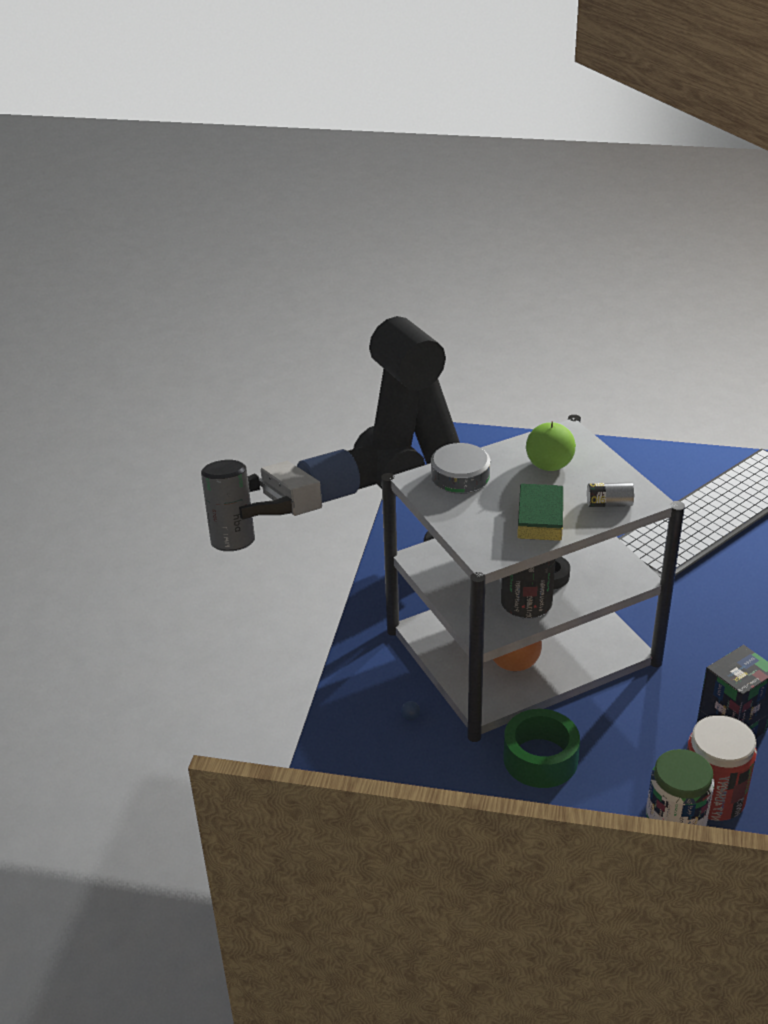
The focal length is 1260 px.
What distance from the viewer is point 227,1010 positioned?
244.5 cm

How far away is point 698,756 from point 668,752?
1.49 inches

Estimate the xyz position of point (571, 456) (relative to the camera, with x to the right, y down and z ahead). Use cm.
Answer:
(26.9, -7.9, 180.9)

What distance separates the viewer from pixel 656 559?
2.120m

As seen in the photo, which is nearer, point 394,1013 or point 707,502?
point 394,1013

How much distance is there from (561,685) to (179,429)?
2452 millimetres

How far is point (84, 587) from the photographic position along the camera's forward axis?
3.473 m

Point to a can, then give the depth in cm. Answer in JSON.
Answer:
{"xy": [460, 468], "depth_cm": 178.6}

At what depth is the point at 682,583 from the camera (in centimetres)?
209.0

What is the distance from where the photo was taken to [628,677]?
6.297 ft

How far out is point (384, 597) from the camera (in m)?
2.083

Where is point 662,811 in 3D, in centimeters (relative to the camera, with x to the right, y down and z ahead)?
(35.5, 38.2, 161.2)

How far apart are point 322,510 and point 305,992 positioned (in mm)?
2216

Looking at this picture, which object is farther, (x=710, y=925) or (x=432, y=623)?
(x=432, y=623)

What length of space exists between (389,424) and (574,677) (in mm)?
472

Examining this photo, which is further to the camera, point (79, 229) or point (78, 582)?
point (79, 229)

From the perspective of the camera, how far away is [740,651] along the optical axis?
1.783 m

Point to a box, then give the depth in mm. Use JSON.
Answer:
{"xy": [737, 689], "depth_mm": 1724}

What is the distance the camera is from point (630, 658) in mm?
1928
